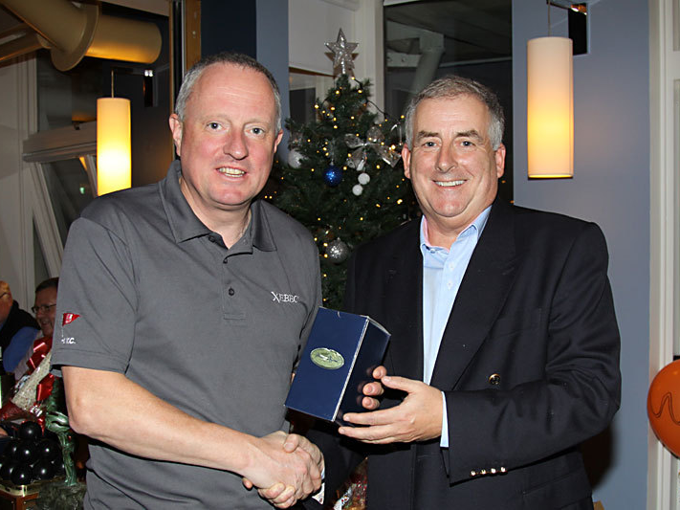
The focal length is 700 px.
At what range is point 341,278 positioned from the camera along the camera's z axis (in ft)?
12.4

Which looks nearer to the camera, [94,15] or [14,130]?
[94,15]

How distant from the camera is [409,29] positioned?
547 centimetres

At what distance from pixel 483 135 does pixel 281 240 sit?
645 mm

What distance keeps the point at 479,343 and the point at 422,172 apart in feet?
1.65

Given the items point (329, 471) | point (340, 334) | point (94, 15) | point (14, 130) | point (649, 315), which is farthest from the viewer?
point (14, 130)

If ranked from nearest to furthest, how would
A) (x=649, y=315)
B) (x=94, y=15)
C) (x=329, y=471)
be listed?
(x=329, y=471) < (x=649, y=315) < (x=94, y=15)

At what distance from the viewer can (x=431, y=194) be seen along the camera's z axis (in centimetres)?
193

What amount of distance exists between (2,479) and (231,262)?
63.8 inches

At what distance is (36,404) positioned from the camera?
301cm

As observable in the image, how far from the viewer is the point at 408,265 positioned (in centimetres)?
201

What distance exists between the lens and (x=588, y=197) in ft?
13.5

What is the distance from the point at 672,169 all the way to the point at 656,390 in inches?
49.4

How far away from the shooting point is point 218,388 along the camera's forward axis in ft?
5.76

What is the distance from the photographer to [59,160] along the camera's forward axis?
7.73 metres

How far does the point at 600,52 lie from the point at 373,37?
195 centimetres

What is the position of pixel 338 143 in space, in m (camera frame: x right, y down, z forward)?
(-0.01, -0.62, 3.90)

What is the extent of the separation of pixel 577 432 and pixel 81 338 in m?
1.20

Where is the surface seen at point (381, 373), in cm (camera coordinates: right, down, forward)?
(10, 29, 172)

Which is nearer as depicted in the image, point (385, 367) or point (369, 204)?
point (385, 367)

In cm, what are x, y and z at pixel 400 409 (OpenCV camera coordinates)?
(14, 36, 164)

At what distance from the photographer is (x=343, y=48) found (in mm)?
4352

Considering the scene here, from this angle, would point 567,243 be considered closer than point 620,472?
Yes
